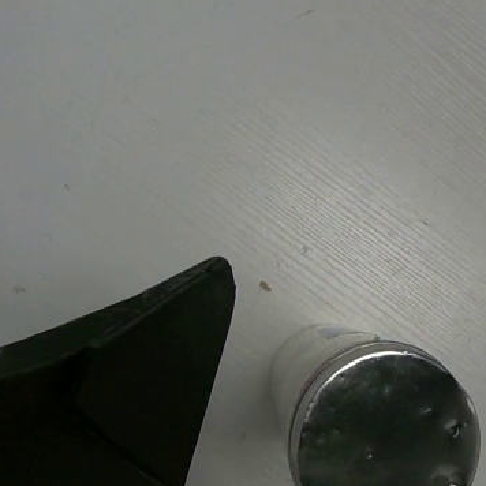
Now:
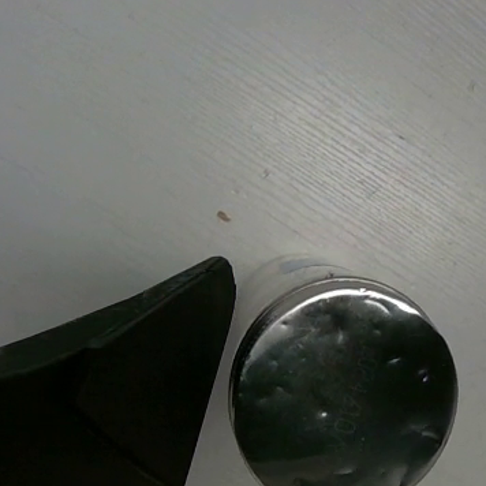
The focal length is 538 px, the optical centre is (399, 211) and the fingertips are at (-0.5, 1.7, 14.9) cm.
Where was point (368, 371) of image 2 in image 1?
[406, 421]
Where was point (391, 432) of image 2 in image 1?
[423, 475]
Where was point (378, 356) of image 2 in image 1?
[416, 409]
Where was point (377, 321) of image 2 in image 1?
[416, 378]
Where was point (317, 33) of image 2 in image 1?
[356, 129]
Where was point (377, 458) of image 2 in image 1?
out of view
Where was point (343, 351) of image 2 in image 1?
[387, 402]
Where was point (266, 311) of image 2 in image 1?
[323, 367]
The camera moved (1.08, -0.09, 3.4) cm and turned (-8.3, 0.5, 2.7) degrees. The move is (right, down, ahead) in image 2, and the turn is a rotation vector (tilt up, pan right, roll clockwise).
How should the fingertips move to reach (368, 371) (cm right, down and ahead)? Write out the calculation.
Match in image 1: (406, 421)
Lens distortion: small
With the camera's turn undone = (406, 421) rotated by (8.3, -0.5, -2.7) degrees = (409, 335)
Shift in x = 409 − 368 = 41 px
Pixels from centre = 409 − 399 = 10 px
Depth = (focal length × move right − pixels from centre × move ahead) ÷ shift = (538 × 1.08 − 10 × 3.4) ÷ 41 = (581.04 − 34) ÷ 41 = 547.04 ÷ 41 = 13.3 cm
Right of the camera = (x − centre x) × depth ÷ focal length = (368 − 399) × 13.3 ÷ 538 = -0.8 cm
Down from the camera = (y − centre y) × depth ÷ focal length = (371 − 211) × 13.3 ÷ 538 = 4.0 cm
From the fingertips = (right, down, depth) − fingertips = (-0.8, 4.0, 13.3) − (-0.5, 1.7, 14.9) = (-0.3, 2.3, -1.6) cm
Would the fingertips close on that exact spot? maybe
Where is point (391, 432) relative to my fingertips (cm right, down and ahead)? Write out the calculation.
Match in image 1: (423, 475)
Lens distortion: small
With the camera's turn undone = (423, 475) rotated by (8.3, -0.5, -2.7) degrees = (427, 383)
Shift in y = 383 − 432 = -49 px
Pixels from centre = 383 − 211 = 172 px
Depth = (focal length × move down − pixels from centre × move ahead) ÷ shift = (538 × (-0.09) − 172 × 3.4) ÷ (-49) = (-48.42 − 584.8) ÷ (-49) = -633.22 ÷ (-49) = 12.9 cm
Right of the camera = (x − centre x) × depth ÷ focal length = (391 − 399) × 12.9 ÷ 538 = -0.2 cm
Down from the camera = (y − centre y) × depth ÷ focal length = (432 − 211) × 12.9 ÷ 538 = 5.3 cm
From the fingertips = (right, down, depth) − fingertips = (-0.2, 5.3, 12.9) − (-0.5, 1.7, 14.9) = (0.3, 3.6, -2.0) cm
Would the fingertips close on that exact spot? maybe
